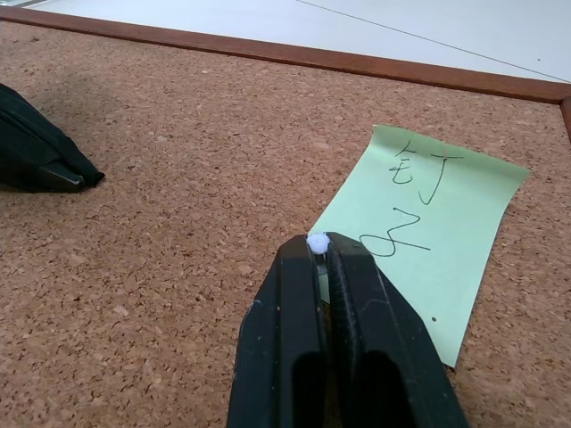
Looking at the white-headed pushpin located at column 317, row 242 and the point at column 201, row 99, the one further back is the point at column 201, row 99.
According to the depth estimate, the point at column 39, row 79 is 185 millimeters from the camera.
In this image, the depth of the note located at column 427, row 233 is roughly 111 millimeters.
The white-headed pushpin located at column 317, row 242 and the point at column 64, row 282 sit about 75 millimeters from each other.
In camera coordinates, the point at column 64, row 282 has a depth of 103 millimeters.
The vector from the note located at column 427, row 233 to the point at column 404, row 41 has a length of 183 millimeters.
